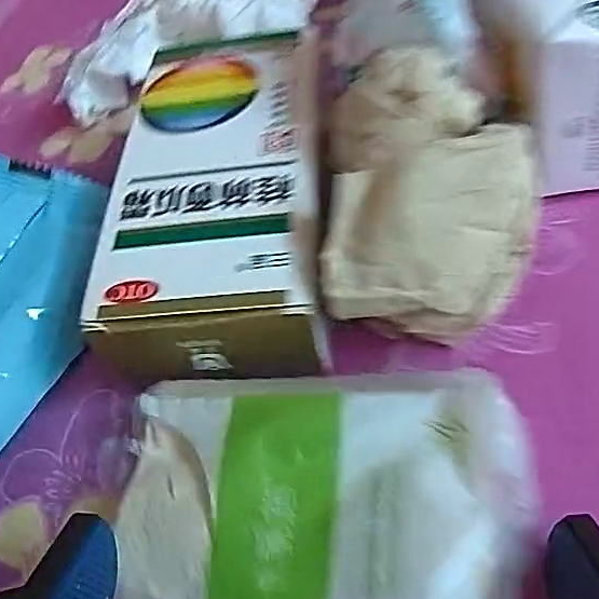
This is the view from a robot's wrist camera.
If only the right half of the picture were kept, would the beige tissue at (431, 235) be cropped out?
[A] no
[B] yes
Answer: [A]
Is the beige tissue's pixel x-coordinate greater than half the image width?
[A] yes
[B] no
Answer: [A]
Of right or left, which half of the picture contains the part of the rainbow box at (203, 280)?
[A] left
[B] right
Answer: [A]
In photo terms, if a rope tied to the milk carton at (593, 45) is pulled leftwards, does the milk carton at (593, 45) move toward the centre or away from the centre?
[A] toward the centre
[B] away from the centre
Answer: [A]
